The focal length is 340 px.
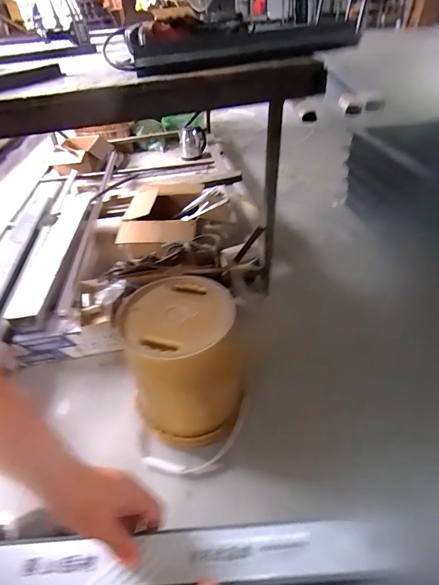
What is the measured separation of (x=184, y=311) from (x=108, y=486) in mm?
474

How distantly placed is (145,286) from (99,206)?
112.8 centimetres

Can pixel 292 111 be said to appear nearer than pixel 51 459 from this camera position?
No

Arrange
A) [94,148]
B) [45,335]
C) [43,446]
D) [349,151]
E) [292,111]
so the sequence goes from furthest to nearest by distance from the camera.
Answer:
[94,148]
[292,111]
[349,151]
[45,335]
[43,446]

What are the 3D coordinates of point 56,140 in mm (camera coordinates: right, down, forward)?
(-1207, -1125, 2470)

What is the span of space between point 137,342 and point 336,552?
1.675 ft

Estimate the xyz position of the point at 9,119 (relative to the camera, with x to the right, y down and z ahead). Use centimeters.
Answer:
(-39.8, -32.9, 63.0)

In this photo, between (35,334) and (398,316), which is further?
(398,316)

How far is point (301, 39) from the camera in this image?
658 millimetres

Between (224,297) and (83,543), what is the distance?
0.519 m

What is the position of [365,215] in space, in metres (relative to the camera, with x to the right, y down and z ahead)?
(0.734, -0.390, 1.722)

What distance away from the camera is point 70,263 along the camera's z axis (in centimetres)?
144.1

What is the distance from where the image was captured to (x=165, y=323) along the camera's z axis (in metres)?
0.768

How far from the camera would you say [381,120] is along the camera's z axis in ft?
7.015

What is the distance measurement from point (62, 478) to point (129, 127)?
8.785 ft

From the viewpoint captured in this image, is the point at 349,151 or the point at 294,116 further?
the point at 294,116

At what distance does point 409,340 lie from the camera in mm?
1270

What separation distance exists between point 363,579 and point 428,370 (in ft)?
3.521

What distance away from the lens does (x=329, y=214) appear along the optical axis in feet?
6.118

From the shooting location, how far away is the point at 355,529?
0.345m

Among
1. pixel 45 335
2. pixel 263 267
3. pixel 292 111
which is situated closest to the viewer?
pixel 45 335

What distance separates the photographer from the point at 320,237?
160.2cm

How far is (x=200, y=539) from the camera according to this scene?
1.150 feet
